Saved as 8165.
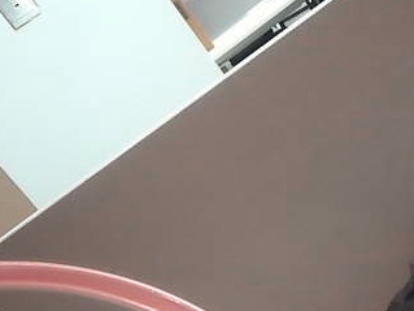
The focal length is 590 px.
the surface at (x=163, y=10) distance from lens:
2.24 m.
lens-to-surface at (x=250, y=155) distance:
0.60 m.
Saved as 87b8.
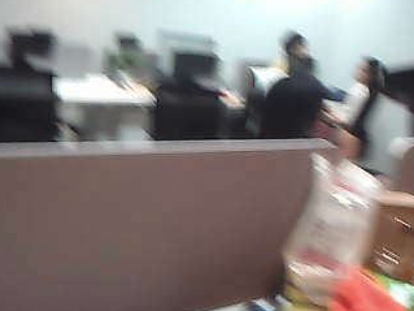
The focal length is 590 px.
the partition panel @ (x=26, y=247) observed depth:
0.81 m.
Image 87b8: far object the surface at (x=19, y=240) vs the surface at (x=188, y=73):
The surface at (x=188, y=73).
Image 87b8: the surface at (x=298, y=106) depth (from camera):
2.35 m.
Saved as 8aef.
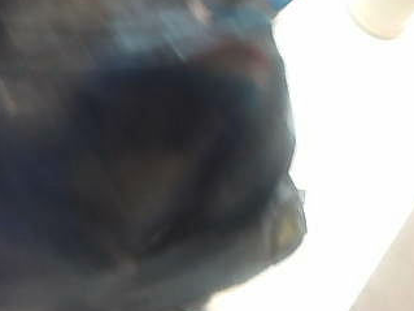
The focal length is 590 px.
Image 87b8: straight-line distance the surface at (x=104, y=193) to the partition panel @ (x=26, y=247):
0.13 m.
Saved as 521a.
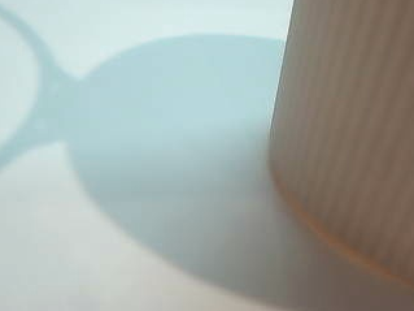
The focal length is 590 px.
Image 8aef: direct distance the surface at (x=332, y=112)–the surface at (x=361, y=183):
0.07 m.
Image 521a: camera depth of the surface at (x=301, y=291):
0.28 m.
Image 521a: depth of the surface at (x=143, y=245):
0.29 m.
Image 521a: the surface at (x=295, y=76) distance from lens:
0.30 m.
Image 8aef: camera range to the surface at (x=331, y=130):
0.54 m.
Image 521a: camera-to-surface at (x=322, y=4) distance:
0.26 m.
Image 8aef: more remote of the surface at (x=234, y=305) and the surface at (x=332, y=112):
The surface at (x=332, y=112).
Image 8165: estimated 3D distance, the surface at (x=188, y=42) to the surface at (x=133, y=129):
0.46 m.
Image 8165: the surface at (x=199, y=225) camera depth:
0.62 m.
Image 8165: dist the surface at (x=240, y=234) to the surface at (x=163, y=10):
1.75 m.
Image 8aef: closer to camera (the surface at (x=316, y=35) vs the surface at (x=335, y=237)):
The surface at (x=335, y=237).
